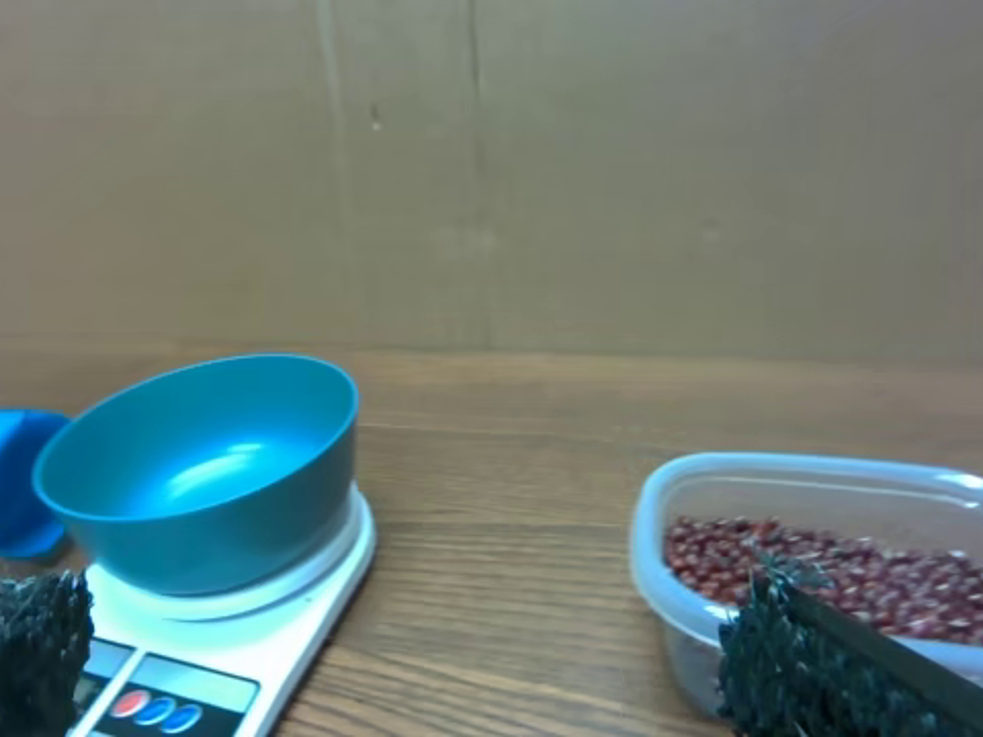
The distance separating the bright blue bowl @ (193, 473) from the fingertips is 0.353 m.
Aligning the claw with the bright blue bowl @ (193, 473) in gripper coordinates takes 0.143 m left and 0.164 m down.
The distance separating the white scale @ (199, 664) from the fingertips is 0.256 m.
